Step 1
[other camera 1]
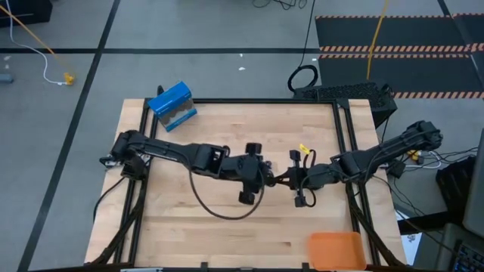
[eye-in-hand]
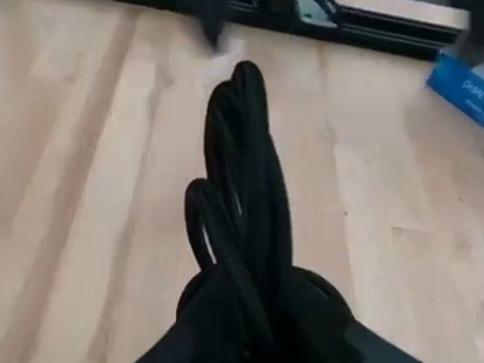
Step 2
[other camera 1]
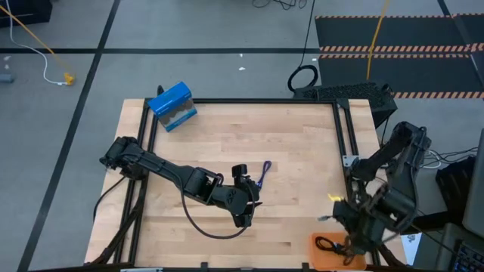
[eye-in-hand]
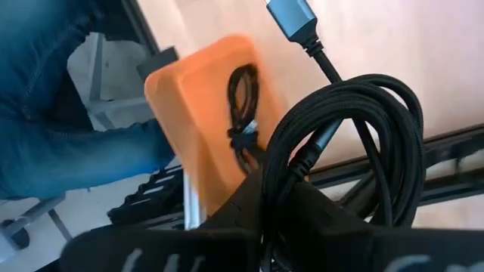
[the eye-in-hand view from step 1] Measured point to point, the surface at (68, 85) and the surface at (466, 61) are 17.4 inches apart.
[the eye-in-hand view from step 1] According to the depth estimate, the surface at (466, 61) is 21.2 inches from the camera.
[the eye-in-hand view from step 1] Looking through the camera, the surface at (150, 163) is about 15.7 inches away.
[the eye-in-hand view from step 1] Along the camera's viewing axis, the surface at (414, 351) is 13.3 inches out.
